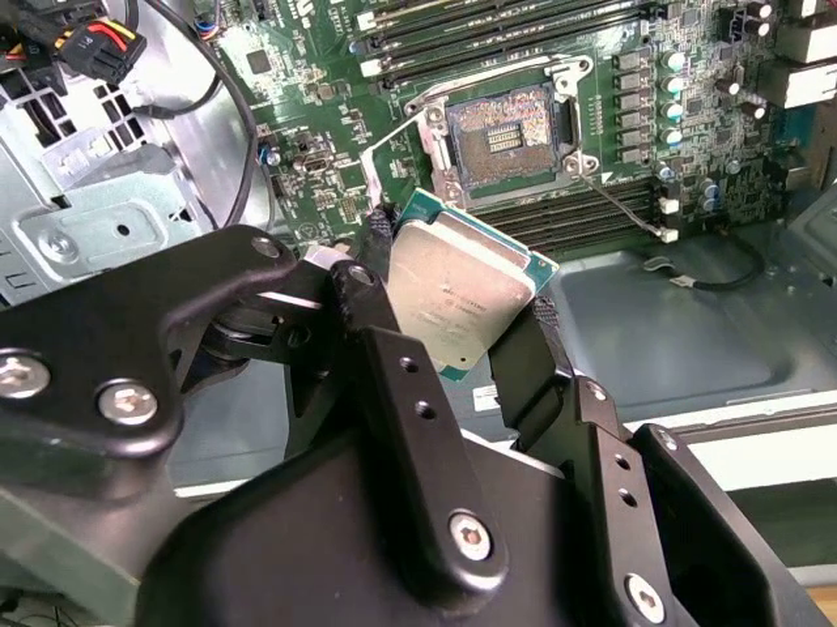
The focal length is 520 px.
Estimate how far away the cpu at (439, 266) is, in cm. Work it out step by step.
Real size ≈ 4.3 cm
Edge pixels: (397, 229), (508, 327)
Apparent size = √((508 - 397)² + (327 - 229)²) = 148 px
Distance = focal length × real size / apparent size = 520 × 4.3 / 148 = 15.1 cm
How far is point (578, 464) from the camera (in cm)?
9.5
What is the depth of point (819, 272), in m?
0.252
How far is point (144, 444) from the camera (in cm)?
6.1
